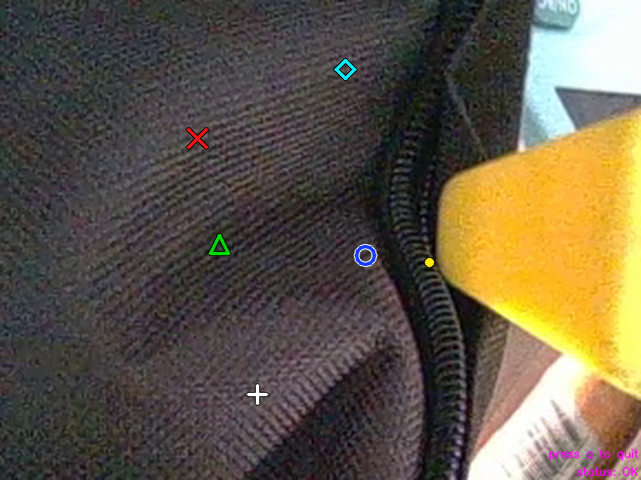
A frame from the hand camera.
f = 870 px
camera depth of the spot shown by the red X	13 cm
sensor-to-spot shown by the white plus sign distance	13 cm
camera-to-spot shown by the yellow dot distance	14 cm
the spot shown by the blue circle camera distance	14 cm
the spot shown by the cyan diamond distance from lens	15 cm
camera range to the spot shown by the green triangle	13 cm
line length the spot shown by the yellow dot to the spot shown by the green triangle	3 cm
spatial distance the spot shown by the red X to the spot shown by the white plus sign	4 cm
